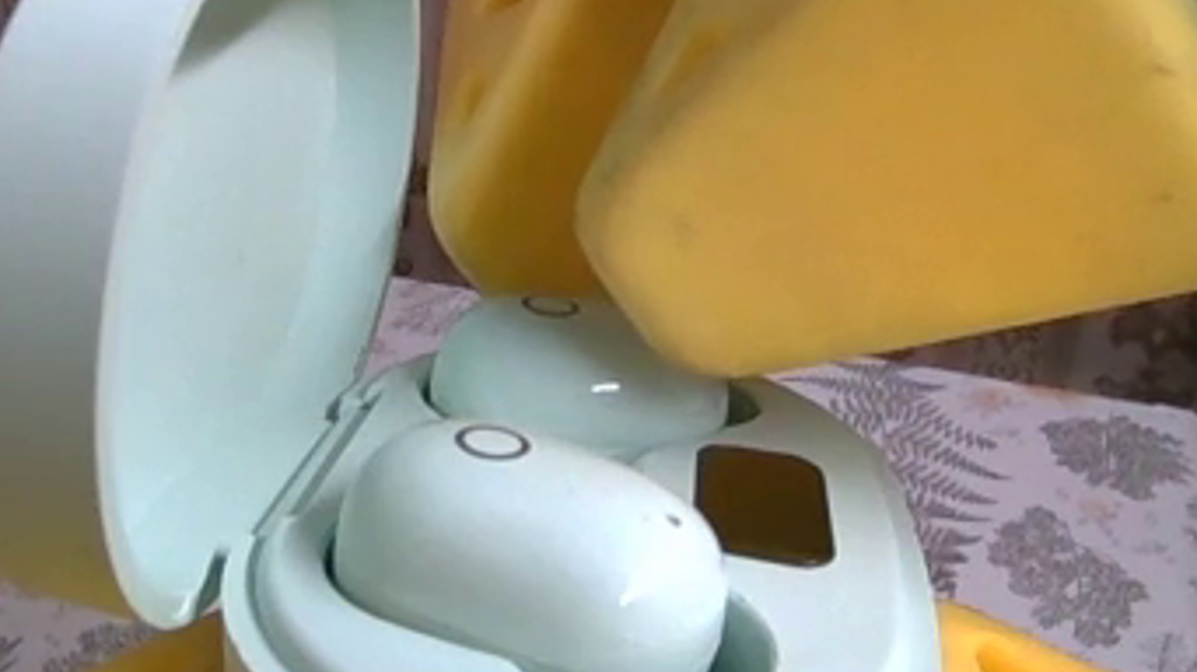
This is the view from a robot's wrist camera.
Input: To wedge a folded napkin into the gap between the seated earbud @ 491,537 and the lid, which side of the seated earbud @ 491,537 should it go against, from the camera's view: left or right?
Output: left
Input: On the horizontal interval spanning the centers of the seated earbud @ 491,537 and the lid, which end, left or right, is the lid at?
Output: left
